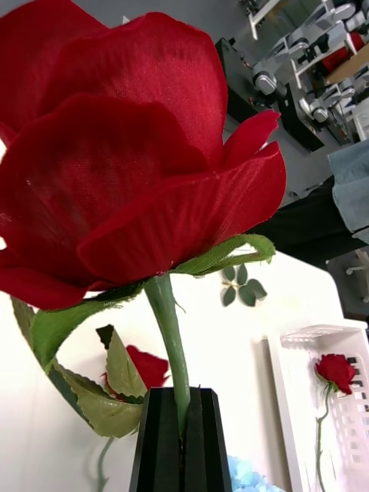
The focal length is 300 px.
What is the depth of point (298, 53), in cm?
228.2
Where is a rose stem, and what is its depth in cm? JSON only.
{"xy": [330, 388], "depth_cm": 68.7}
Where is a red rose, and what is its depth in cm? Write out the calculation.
Location: (340, 371)
Edge pixels: (330, 382), (347, 361)
Size in the image = sqrt((347 - 330)**2 + (382 - 361)**2) = 27 px
Physical size ~ 5.9 cm
Distance from the camera = focal length * physical size / size in the image = 300 * 5.9 / 27 = 65.6 cm
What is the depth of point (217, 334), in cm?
52.9
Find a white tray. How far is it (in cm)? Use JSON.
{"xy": [345, 440], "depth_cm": 66.6}
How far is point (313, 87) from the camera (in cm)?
457.1
